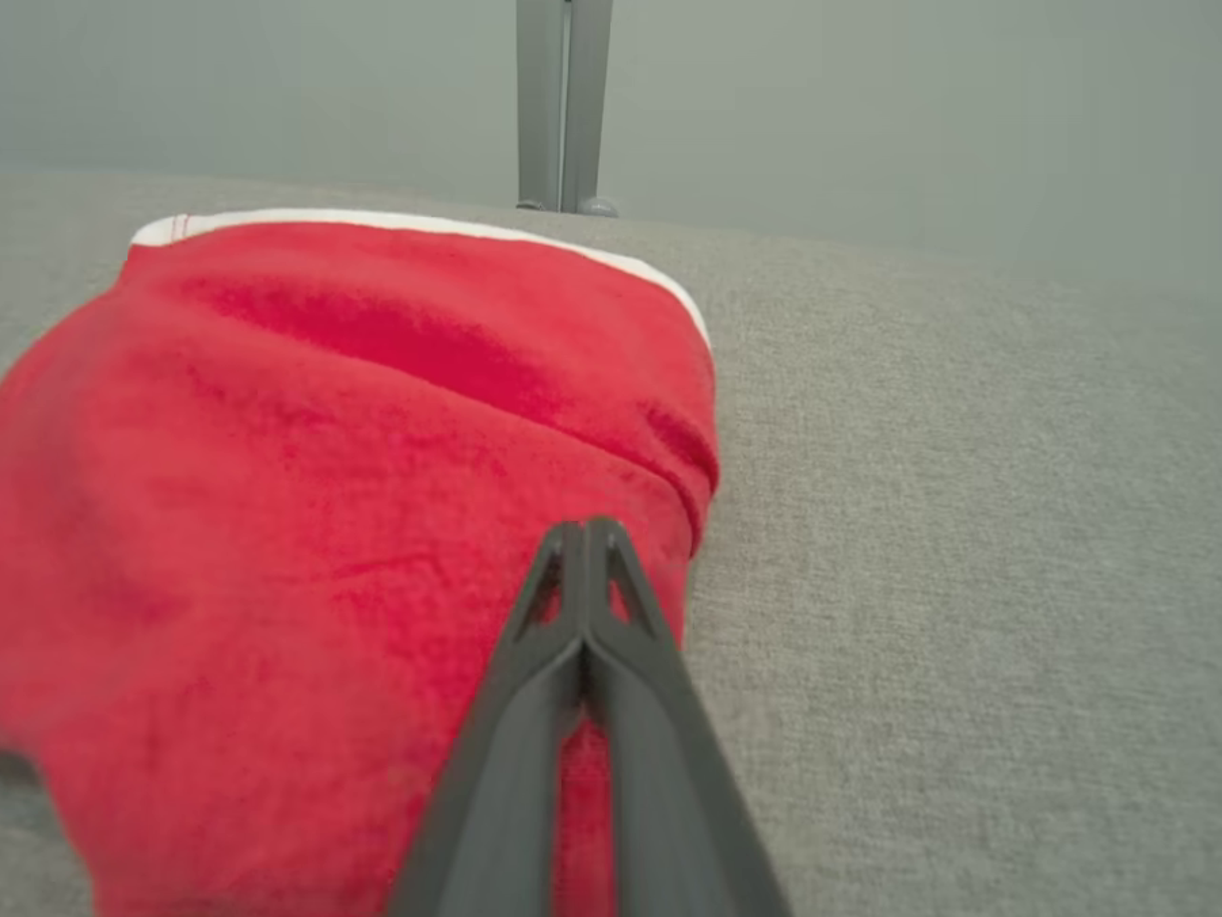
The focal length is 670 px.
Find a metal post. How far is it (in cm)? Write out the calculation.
Location: (562, 103)
Opposite edges: (517, 108), (603, 107)
Size in pixels = sqrt((603 - 517)**2 + (108 - 107)**2) = 86 px
True size ~ 7.3 cm
Distance from the camera = focal length * true size / size in pixels = 670 * 7.3 / 86 = 56.9 cm
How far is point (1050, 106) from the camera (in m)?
0.51
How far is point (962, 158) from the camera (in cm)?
55.2
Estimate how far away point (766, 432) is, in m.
0.20
